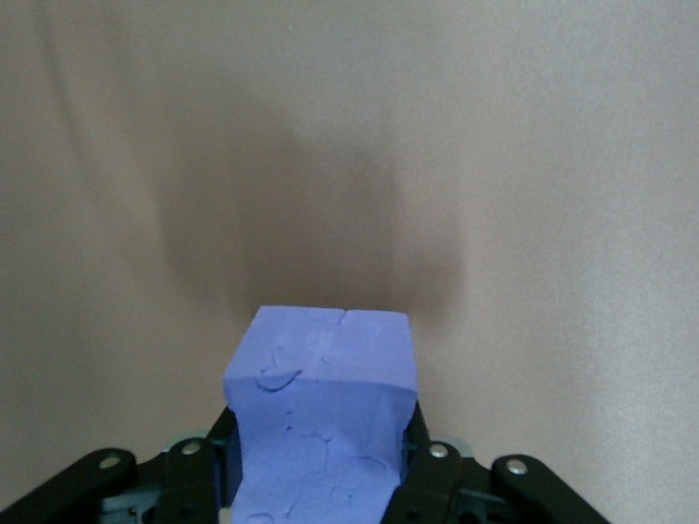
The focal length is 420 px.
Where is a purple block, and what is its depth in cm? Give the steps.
Location: (321, 381)
Opposite edges: (236, 415), (411, 415)
Apparent span = 411 - 236 = 175 px
Real span ≈ 5.2 cm
Distance = focal length * real span / apparent span = 420 * 5.2 / 175 = 12.5 cm
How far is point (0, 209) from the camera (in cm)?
25.7
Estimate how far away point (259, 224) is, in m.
0.215
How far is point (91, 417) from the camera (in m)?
0.267
